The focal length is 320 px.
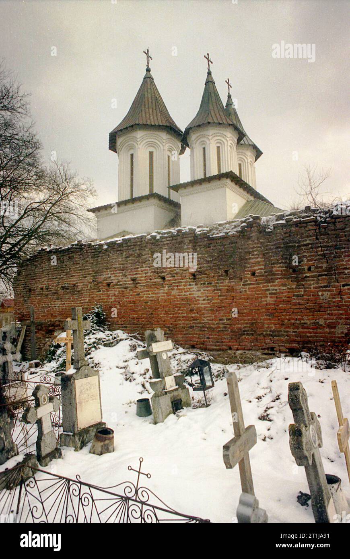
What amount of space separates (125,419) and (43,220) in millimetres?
10796

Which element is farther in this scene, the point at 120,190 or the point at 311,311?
the point at 120,190

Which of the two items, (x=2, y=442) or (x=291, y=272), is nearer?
(x=2, y=442)

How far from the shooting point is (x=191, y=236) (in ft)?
28.2

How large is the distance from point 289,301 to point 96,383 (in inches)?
169

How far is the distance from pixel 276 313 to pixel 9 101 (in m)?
12.1

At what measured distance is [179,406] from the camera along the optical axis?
609 cm

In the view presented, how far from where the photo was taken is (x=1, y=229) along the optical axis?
13391 millimetres

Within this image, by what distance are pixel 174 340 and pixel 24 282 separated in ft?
24.1

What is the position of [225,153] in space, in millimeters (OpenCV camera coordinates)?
(2777, -6971, 17891)

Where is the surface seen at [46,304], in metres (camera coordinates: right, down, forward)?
(-4.69, 0.90, 11.77)

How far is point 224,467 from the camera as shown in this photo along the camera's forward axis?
3938 mm

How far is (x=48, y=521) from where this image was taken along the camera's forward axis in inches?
123

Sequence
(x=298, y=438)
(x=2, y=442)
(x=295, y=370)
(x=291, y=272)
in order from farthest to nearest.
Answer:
(x=291, y=272) > (x=295, y=370) > (x=2, y=442) > (x=298, y=438)

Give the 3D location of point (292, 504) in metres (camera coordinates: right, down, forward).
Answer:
(1.14, 2.19, 3.13)

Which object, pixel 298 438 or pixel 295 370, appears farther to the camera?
pixel 295 370

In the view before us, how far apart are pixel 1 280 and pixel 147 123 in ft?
39.0

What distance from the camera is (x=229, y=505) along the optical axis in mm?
3129

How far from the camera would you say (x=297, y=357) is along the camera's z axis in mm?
6621

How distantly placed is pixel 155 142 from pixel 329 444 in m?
18.5

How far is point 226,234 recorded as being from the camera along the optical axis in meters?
8.00

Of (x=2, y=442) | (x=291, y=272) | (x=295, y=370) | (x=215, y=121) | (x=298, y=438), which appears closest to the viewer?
(x=298, y=438)

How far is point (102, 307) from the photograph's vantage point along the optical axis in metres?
10.1
